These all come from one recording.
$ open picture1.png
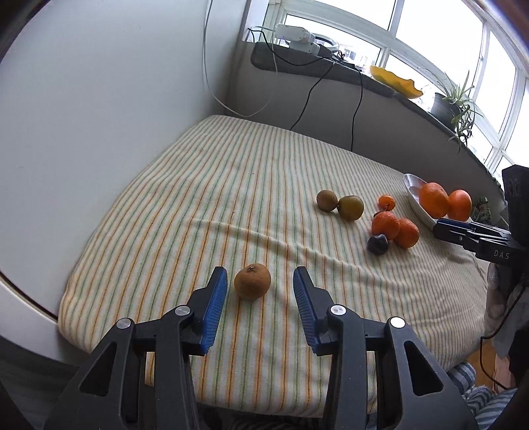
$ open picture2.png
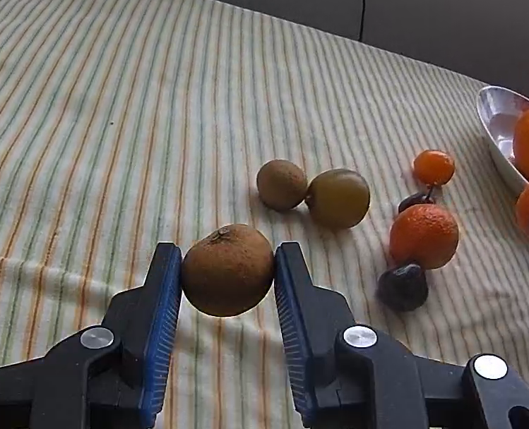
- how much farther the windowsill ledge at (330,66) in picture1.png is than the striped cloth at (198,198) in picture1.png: 19.1 centimeters.
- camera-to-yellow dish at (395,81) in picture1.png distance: 40.2 centimeters.
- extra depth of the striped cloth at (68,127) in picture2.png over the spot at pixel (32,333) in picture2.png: 7.4 centimeters.
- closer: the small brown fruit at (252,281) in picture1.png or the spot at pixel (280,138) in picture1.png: The small brown fruit at (252,281) in picture1.png.
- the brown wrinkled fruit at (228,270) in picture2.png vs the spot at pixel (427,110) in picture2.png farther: The spot at pixel (427,110) in picture2.png.
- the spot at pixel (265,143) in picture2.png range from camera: 26.5 centimeters.
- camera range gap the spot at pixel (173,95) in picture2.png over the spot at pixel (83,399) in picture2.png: 20.2 centimeters.
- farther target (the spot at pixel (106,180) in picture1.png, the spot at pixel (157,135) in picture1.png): The spot at pixel (157,135) in picture1.png.
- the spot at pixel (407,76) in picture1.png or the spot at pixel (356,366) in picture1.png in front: The spot at pixel (356,366) in picture1.png.
